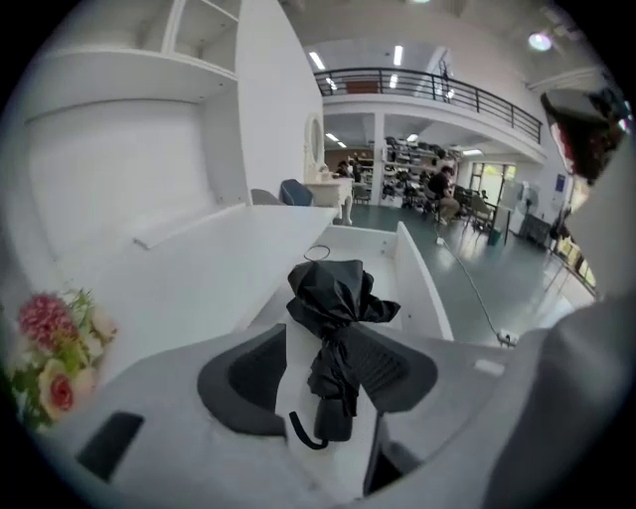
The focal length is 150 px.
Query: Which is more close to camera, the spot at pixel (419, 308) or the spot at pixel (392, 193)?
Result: The spot at pixel (419, 308)
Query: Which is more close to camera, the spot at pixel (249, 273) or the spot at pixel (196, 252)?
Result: The spot at pixel (249, 273)
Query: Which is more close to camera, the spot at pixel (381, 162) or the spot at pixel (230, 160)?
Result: The spot at pixel (230, 160)
